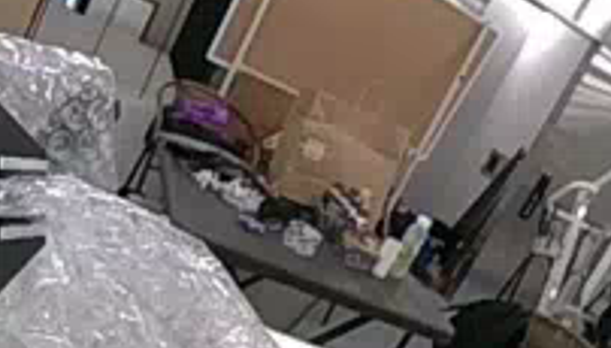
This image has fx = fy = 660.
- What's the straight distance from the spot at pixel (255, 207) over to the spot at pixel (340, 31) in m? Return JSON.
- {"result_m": 2.06}
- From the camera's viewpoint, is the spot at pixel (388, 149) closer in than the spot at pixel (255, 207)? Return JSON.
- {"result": false}
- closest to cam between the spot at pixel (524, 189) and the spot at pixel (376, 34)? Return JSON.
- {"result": "spot at pixel (376, 34)"}
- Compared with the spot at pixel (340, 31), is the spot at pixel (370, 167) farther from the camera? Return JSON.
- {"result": false}
